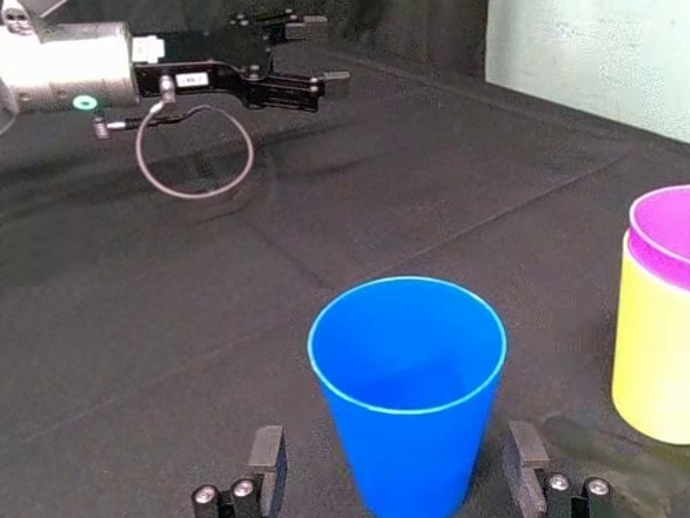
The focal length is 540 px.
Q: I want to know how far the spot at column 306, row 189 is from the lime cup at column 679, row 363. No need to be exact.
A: 31 cm.
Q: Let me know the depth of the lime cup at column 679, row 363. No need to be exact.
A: 19 cm.
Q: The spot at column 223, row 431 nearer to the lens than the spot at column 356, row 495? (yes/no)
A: No.
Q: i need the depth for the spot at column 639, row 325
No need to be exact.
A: 20 cm.
